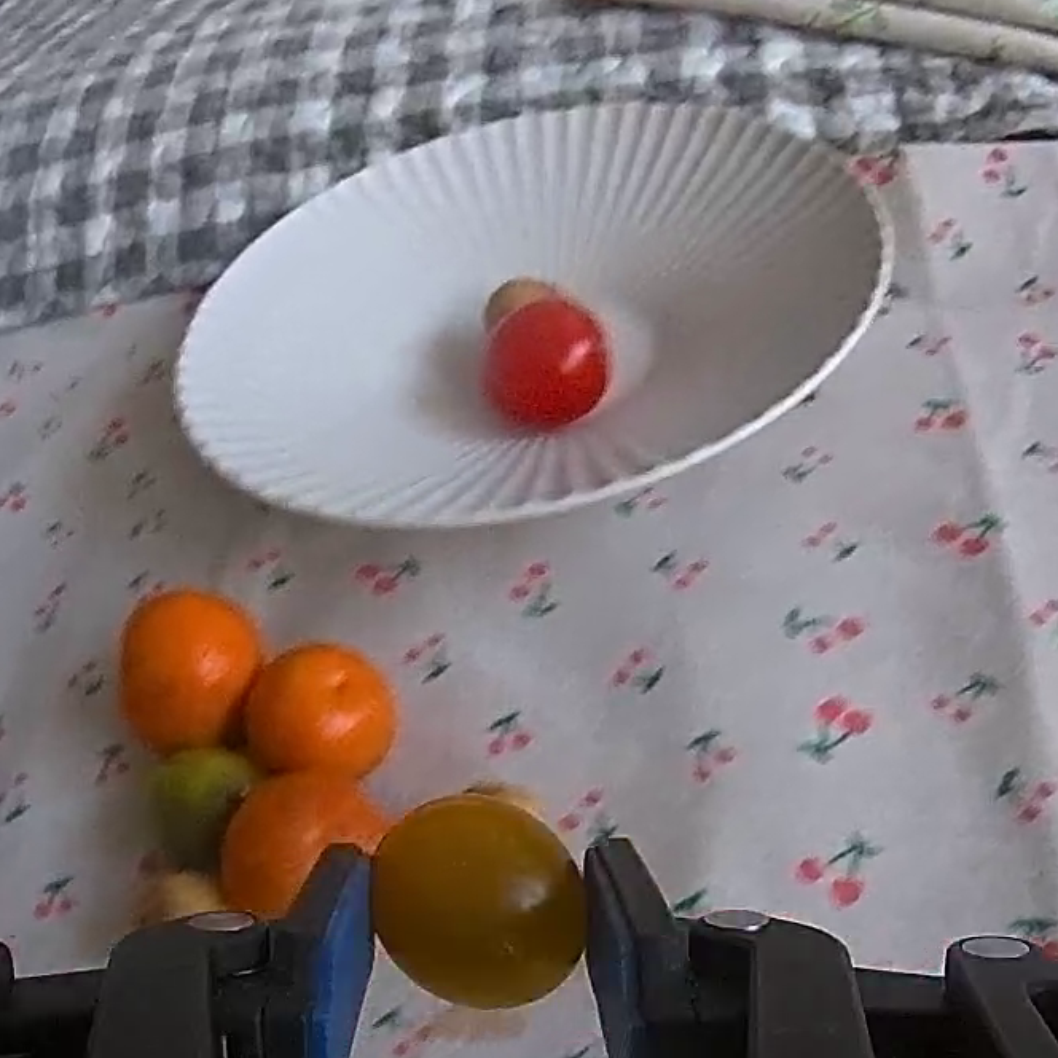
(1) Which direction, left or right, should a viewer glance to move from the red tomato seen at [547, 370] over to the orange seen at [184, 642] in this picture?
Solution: left
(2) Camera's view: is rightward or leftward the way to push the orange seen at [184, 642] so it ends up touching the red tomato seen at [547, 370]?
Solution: rightward
